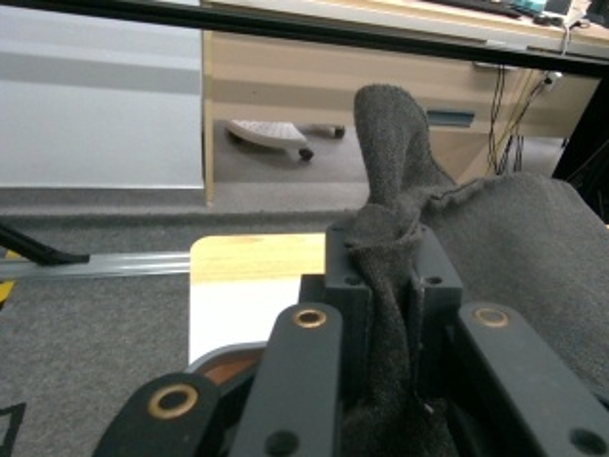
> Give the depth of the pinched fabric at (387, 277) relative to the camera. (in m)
0.084
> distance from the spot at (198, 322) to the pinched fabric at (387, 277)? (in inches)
11.9
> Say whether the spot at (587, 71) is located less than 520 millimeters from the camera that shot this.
No
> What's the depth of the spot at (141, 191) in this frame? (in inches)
57.0
